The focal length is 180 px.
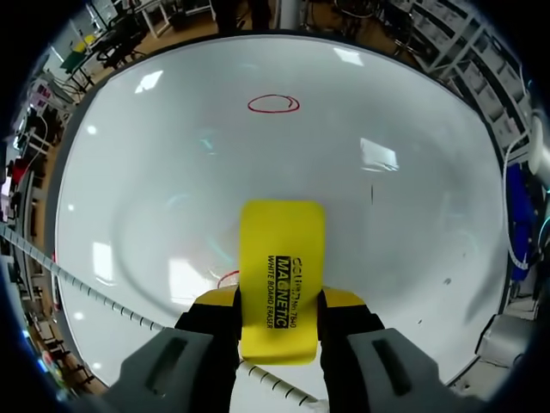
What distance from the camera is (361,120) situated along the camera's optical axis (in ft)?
0.479

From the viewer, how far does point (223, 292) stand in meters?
0.086

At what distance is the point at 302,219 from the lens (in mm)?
99

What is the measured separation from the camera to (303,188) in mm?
133

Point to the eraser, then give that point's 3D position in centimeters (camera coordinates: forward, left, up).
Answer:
(283, 275), at (9.1, -0.2, -3.4)

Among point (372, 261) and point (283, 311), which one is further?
point (372, 261)

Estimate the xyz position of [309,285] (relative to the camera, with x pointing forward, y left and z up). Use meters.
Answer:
(0.091, -0.016, -0.040)

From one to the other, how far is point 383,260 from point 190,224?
0.155 metres

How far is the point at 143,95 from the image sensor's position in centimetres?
15.0

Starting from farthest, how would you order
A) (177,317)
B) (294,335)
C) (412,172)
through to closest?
(412,172) → (177,317) → (294,335)

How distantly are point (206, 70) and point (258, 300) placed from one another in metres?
0.238

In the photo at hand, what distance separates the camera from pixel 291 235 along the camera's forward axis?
0.097 m

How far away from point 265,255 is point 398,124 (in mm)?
187

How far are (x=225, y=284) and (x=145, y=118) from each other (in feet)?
0.640

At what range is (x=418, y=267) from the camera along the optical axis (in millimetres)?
125

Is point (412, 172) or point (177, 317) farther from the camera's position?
point (412, 172)

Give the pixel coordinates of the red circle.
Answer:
(273, 103)

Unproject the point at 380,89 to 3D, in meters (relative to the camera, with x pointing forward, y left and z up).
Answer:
(0.156, -0.121, 0.144)

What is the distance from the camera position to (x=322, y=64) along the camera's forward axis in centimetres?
15.9
